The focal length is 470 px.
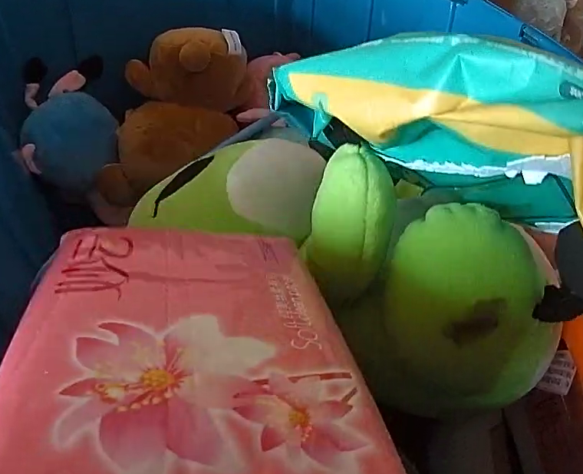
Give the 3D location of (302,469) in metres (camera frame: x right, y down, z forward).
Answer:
(0.003, 0.040, 0.075)

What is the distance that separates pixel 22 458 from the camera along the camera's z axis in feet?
0.21

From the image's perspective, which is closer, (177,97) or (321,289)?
(321,289)

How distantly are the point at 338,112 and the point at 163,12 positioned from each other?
38.2 centimetres

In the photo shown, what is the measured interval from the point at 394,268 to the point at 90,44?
16.20 inches

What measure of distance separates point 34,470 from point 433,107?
12.7 centimetres

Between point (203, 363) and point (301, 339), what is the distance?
1.00 inches

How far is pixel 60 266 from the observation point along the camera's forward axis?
12.4 cm

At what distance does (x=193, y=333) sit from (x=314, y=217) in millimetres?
73

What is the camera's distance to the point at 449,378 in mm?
152

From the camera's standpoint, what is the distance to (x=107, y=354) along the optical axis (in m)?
0.09

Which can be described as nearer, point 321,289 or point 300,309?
point 300,309

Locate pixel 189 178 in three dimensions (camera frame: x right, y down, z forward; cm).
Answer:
(-4.4, -2.6, 20.7)

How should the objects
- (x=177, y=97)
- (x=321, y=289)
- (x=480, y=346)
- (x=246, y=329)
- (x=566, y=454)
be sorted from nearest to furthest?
(x=246, y=329) < (x=480, y=346) < (x=321, y=289) < (x=566, y=454) < (x=177, y=97)

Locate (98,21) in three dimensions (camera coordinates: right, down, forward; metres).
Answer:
(-0.179, -0.224, 0.413)

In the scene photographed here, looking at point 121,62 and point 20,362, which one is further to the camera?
point 121,62

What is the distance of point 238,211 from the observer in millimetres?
189

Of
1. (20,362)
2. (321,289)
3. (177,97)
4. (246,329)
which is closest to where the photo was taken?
(20,362)

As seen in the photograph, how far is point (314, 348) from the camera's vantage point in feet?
0.36

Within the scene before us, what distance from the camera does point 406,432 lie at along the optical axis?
8.37 inches

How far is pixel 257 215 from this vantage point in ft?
0.62

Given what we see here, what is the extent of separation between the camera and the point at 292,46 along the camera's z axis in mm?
531

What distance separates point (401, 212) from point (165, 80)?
312 mm
